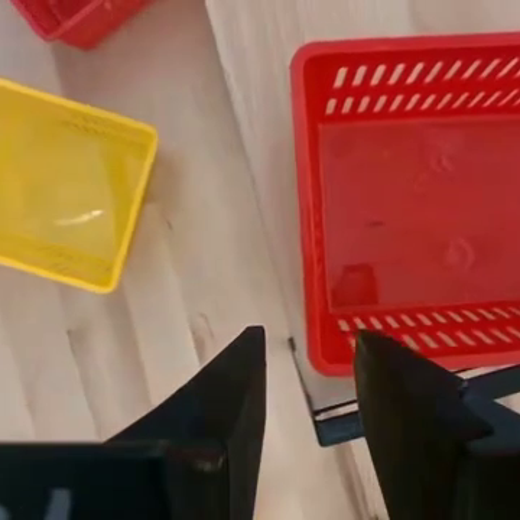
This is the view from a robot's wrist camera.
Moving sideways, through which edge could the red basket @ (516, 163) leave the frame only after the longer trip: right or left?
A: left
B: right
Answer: A
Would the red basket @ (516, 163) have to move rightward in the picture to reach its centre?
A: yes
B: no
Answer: B
